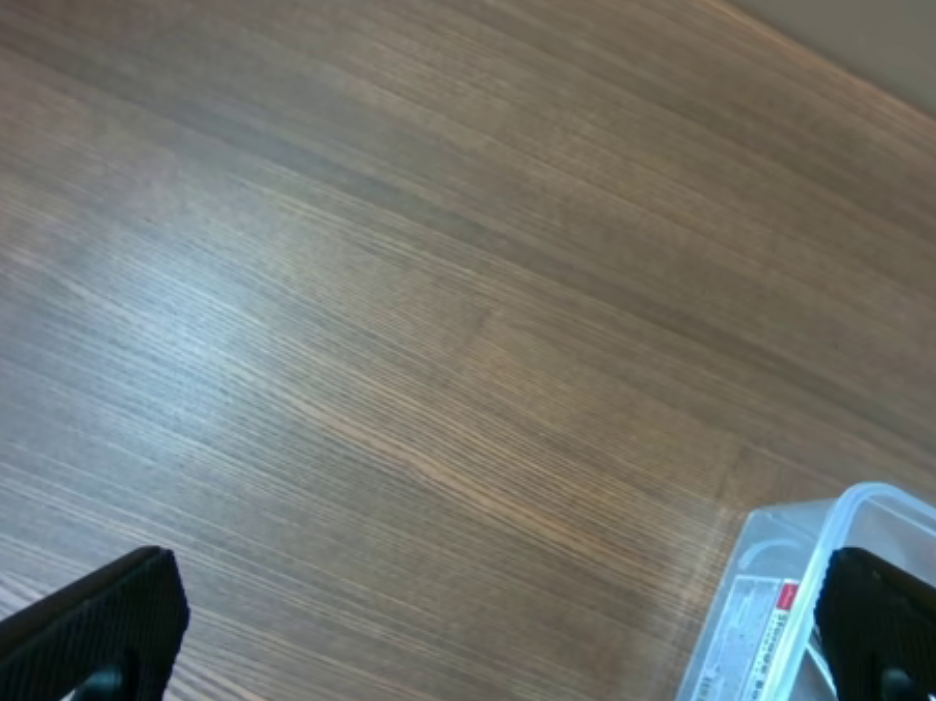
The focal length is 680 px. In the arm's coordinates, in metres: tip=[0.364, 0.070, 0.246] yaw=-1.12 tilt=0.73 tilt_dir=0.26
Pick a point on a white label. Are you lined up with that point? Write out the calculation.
White label: pixel (758, 608)
Spot straight below the gripper: (414, 538)
Error right in the image ≈ 0.155 m
Error up in the image ≈ -0.028 m
Image right, in the arm's axes = (cos(yaw), sin(yaw)) = (cos(-1.12), sin(-1.12)) = (0.436, -0.900)
Image up, in the arm's axes = (-sin(yaw), cos(yaw)) = (0.900, 0.436)
Move = error right · image right + error up · image up = 0.155 · (0.436, -0.900) + (-0.028) · (0.900, 0.436) = (0.042, -0.152) m
Target = tip + move = (0.364, 0.070) + (0.042, -0.152) = (0.406, -0.082) m
Distance to move = √(0.042² + (-0.152)²) = 0.158 m
Lined up (within 0.02 m)? 0.158 ≥ 0.02, so no
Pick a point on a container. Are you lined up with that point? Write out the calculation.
Container: pixel (758, 664)
Spot straight below the gripper: (414, 538)
Error right in the image ≈ 0.143 m
Error up in the image ≈ -0.048 m
Image right, in the arm's axes = (cos(yaw), sin(yaw)) = (cos(-1.12), sin(-1.12)) = (0.436, -0.900)
Image up, in the arm's axes = (-sin(yaw), cos(yaw)) = (0.900, 0.436)
Move = error right · image right + error up · image up = 0.143 · (0.436, -0.900) + (-0.048) · (0.900, 0.436) = (0.019, -0.150) m
Target = tip + move = (0.364, 0.070) + (0.019, -0.150) = (0.383, -0.080) m
Distance to move = √(0.019² + (-0.150)²) = 0.151 m
Lined up (within 0.02 m)? 0.151 ≥ 0.02, so no
